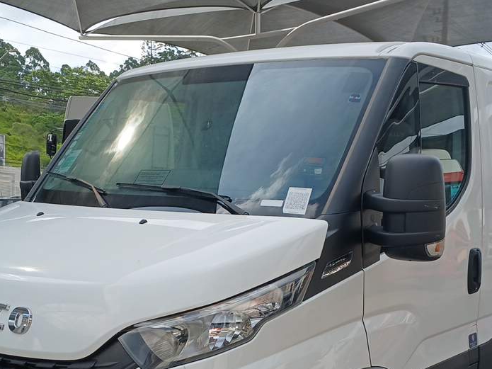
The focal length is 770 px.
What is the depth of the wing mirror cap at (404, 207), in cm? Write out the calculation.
Edge pixels: (404, 154), (404, 260)
True size ≈ 36.8 cm
Size in the image = 260 - 154 = 106 px
Distance from the camera = focal length × true size / size in the image = 770 × 36.8 / 106 = 267.3 cm
